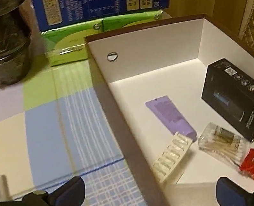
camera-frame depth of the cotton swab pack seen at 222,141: 0.334 m
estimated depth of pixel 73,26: 0.469 m
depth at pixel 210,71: 0.382 m
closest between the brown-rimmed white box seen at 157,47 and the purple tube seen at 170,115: the purple tube
